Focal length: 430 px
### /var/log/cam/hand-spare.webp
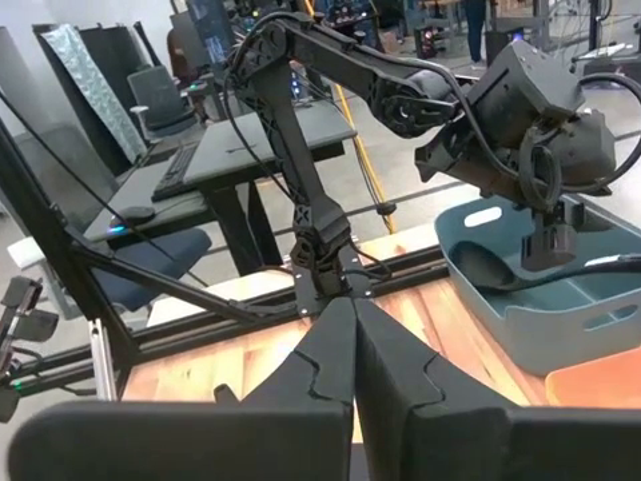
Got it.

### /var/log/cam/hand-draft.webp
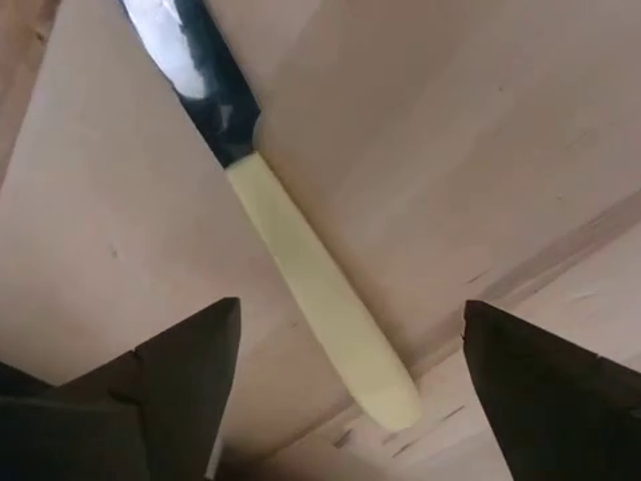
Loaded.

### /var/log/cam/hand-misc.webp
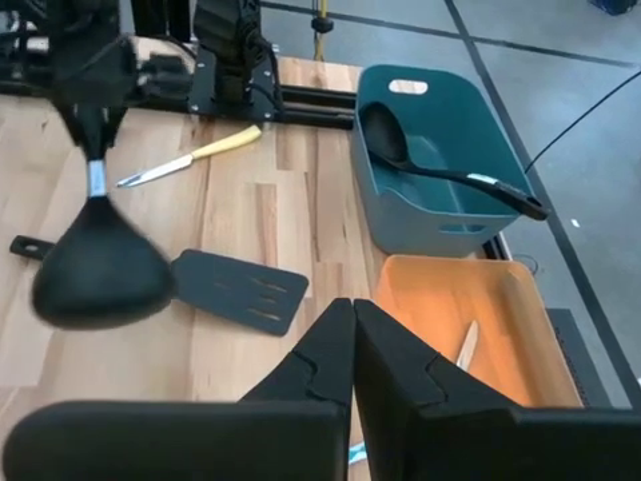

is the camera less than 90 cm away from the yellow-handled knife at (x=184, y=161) yes
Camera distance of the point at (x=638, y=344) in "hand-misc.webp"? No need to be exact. 164 cm
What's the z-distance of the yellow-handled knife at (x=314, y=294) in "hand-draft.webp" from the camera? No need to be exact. 13 cm
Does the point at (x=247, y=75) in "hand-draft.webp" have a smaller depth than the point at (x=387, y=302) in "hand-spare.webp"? yes
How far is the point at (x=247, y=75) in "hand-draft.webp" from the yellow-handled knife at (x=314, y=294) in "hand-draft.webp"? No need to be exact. 6 cm
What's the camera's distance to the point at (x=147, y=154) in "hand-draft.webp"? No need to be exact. 11 cm
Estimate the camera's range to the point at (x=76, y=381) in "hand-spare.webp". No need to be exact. 72 cm
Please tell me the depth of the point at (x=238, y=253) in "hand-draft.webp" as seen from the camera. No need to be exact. 13 cm
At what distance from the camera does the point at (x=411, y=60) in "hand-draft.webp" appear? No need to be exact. 9 cm
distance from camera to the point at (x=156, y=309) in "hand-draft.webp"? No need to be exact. 15 cm
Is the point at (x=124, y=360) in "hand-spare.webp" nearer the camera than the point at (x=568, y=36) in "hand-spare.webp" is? yes
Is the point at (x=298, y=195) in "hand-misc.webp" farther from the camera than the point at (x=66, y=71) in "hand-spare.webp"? no
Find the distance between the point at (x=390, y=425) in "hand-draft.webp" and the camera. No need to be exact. 15 cm
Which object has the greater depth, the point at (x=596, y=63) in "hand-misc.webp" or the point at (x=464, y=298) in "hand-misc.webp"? the point at (x=596, y=63) in "hand-misc.webp"
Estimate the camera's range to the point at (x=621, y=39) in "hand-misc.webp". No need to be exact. 326 cm
